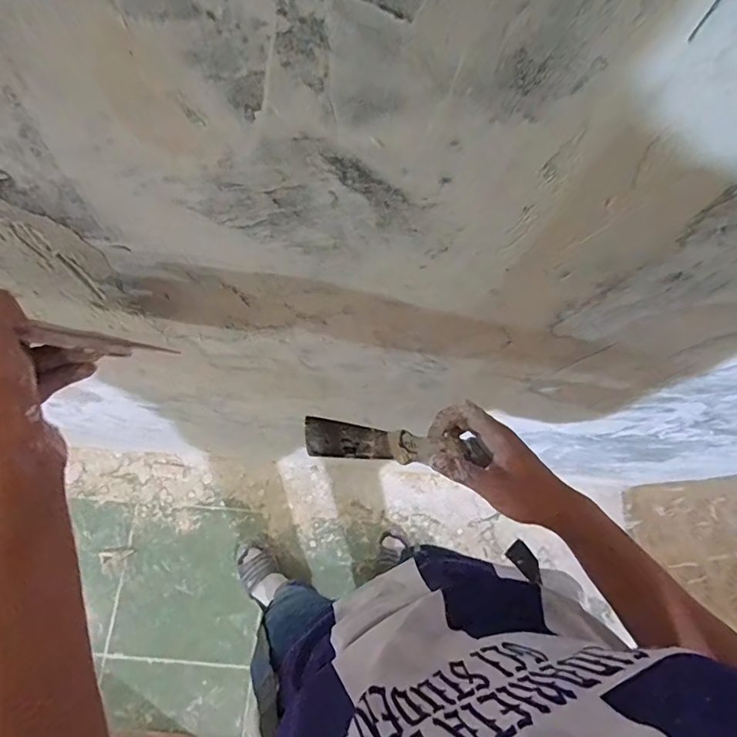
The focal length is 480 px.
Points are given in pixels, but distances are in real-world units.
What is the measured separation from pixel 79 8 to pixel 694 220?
263mm

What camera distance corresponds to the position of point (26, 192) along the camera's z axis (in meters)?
0.250

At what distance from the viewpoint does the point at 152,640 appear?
1.349 metres

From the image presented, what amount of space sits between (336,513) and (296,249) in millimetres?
1285

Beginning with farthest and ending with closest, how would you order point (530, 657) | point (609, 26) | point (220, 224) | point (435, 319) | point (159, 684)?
point (159, 684)
point (435, 319)
point (530, 657)
point (220, 224)
point (609, 26)

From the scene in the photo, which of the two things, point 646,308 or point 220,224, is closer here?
point 220,224

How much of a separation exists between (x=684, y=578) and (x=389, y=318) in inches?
46.80

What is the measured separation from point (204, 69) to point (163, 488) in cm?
147.7

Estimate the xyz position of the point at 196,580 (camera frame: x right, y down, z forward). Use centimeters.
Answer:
(-49.4, 61.2, 138.9)

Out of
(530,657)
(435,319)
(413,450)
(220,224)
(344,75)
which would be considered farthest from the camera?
(413,450)

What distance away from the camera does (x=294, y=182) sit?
22.6 centimetres

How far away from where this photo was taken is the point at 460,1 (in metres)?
0.140

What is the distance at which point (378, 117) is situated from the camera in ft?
0.602

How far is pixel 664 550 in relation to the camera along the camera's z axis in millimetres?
1231

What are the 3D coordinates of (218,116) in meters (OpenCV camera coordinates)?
(-0.060, -0.100, 0.192)

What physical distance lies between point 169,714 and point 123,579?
37.6cm

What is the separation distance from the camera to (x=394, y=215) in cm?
24.1

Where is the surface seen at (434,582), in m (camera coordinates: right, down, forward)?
(0.074, 0.240, 0.541)

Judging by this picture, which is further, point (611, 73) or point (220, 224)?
point (220, 224)

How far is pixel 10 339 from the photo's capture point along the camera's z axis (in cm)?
27.2

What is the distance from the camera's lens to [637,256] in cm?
26.2

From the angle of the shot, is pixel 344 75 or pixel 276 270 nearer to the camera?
pixel 344 75

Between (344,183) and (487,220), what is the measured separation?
7.3 centimetres
